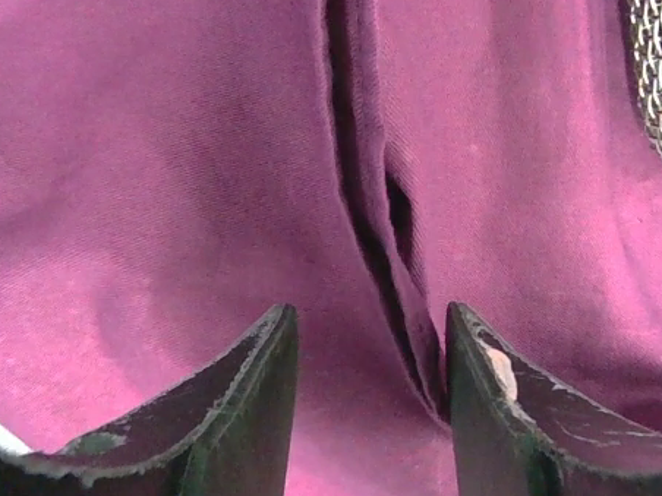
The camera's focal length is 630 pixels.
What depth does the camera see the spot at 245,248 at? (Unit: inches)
7.4 inches
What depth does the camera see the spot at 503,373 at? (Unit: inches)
3.8 inches
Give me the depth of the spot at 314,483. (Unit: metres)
0.233 metres
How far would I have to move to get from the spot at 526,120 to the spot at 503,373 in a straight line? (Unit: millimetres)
106 millimetres
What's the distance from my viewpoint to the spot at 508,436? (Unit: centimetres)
7.6 centimetres
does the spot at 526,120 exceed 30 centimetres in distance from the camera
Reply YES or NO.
NO
